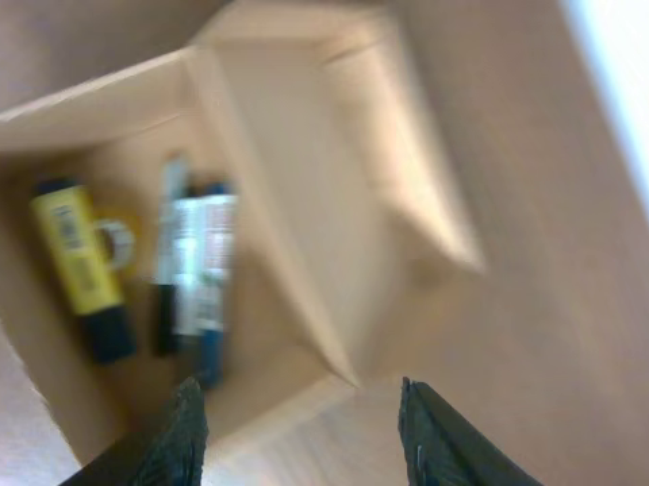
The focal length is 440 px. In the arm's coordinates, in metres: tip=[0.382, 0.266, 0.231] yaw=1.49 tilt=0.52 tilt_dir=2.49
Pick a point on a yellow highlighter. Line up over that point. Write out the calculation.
Yellow highlighter: pixel (61, 201)
Going straight down, the gripper lands at: (214, 290)
Offset right in the picture: about -0.092 m
Offset up in the picture: about 0.058 m
Picture right, in the arm's axes = (cos(yaw), sin(yaw)) = (cos(1.49), sin(1.49)) = (0.081, 0.997)
Picture up, in the arm's axes = (-sin(yaw), cos(yaw)) = (-0.997, 0.081)
Move = offset right * picture right + offset up * picture up = -0.092 * (0.081, 0.997) + 0.058 * (-0.997, 0.081) = (-0.065, -0.087) m
New position = tip + move = (0.382, 0.266) + (-0.065, -0.087) = (0.317, 0.179) m
Length of the move = sqrt((-0.065)^2 + (-0.087)^2) = 0.109 m
Lined up before the move (within 0.02 m)? 0.109 >= 0.02, so no
